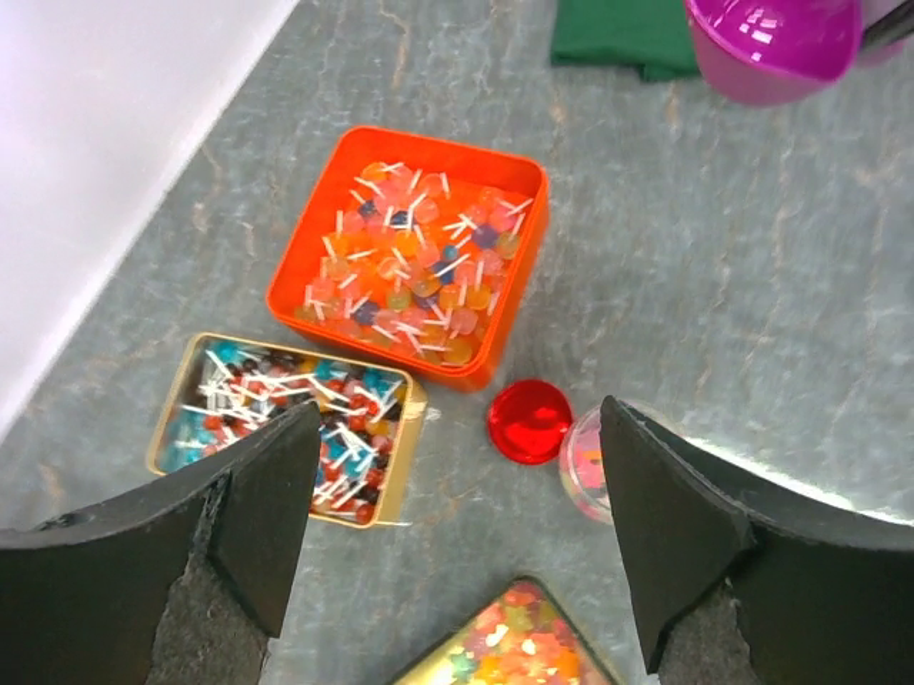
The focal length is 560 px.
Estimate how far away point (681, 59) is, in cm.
49.0
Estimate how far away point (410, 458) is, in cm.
43.7
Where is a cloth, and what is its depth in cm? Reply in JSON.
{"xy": [643, 34], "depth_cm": 50.4}
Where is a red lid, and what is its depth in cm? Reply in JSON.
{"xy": [529, 420], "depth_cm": 42.9}
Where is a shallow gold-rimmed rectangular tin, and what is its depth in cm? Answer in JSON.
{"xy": [192, 364], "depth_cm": 46.4}
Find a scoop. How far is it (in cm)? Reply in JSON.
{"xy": [766, 53], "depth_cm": 21.5}
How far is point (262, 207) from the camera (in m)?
0.541
